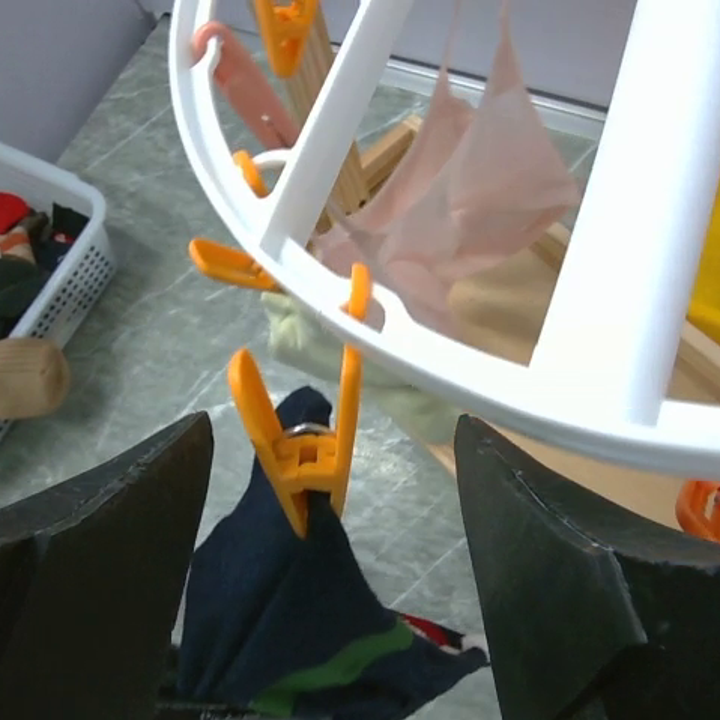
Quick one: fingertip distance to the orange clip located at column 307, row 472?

1.3 centimetres.

